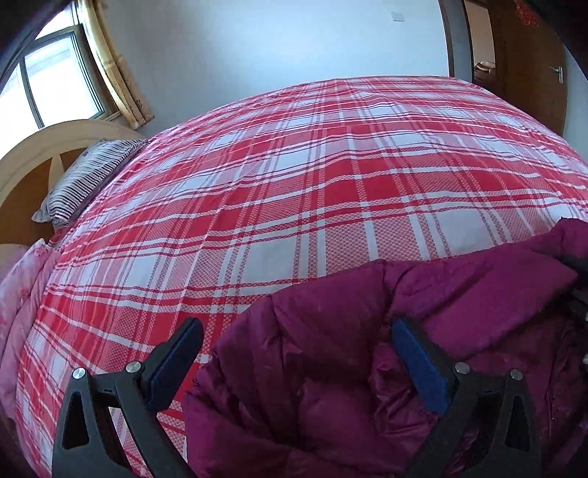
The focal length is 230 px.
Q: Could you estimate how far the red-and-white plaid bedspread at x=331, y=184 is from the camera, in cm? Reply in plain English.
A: From the viewpoint of this photo, the red-and-white plaid bedspread at x=331, y=184 is 23 cm away.
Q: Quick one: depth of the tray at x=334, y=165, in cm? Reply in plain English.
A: I'd need a view that shows the tray, and this one doesn't.
